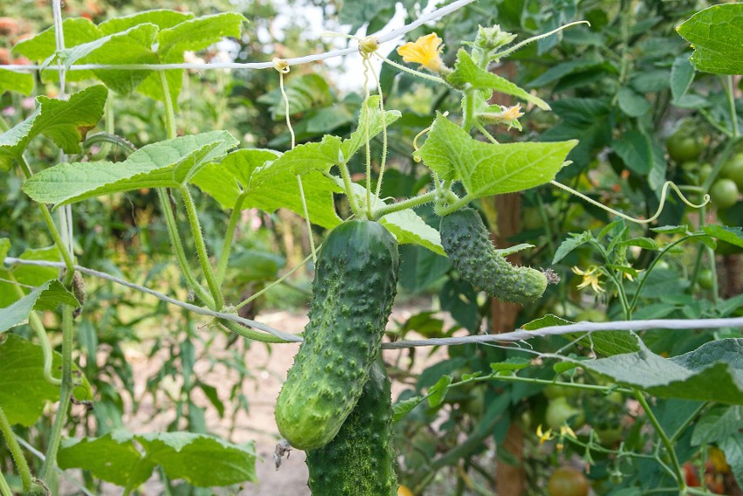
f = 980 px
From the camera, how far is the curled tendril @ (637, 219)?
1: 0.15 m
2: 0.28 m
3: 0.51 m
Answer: 3
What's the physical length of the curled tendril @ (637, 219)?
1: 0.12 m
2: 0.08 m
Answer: 2
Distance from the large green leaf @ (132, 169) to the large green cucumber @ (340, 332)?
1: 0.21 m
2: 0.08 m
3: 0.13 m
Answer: 3
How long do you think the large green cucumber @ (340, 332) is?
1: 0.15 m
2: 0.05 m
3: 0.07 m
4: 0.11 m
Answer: 4
